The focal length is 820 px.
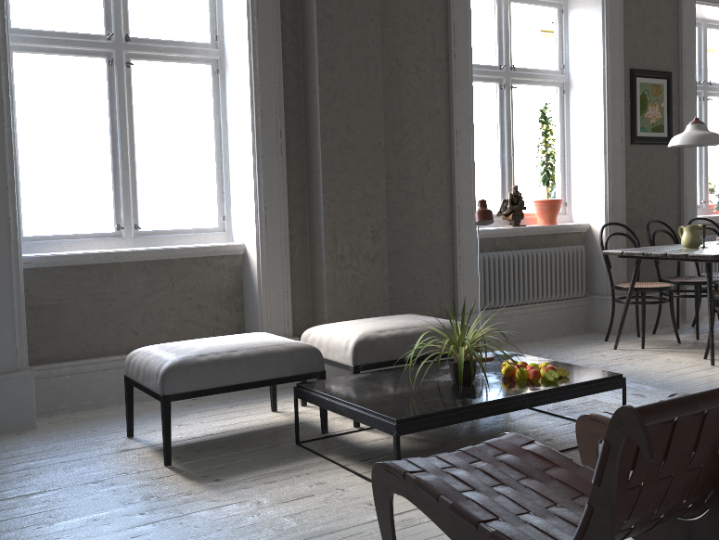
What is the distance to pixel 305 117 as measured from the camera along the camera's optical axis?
512cm

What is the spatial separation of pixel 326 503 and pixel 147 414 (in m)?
1.78

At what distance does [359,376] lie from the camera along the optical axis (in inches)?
158

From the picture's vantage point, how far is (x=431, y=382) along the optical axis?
3.81 meters

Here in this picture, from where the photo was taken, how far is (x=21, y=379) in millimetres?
4283

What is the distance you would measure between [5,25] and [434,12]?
2804 millimetres

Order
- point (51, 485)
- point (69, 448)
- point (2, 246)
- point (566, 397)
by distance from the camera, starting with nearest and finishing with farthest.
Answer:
point (51, 485), point (566, 397), point (69, 448), point (2, 246)

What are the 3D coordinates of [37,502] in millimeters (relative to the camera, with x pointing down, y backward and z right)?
(912, -3242, -1265)

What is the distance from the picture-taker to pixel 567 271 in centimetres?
659

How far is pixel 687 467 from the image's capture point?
6.23 feet

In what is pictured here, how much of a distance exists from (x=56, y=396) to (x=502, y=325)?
332 cm

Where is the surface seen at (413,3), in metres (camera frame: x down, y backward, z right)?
(-1.81, -5.54, 0.36)

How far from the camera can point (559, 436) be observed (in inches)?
154

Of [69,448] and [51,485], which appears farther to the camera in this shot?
[69,448]

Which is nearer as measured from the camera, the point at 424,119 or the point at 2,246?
the point at 2,246

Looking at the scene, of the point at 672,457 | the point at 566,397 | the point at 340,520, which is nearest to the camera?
the point at 672,457

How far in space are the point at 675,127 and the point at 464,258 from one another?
8.46 ft

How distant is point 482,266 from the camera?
6.12 m

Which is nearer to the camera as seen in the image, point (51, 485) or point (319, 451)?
point (51, 485)

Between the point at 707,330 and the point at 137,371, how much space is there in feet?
15.7

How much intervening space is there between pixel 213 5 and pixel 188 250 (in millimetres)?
1589

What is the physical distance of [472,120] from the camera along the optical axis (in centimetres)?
583

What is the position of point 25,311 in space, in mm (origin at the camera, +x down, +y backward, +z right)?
(227, -4532, -1843)
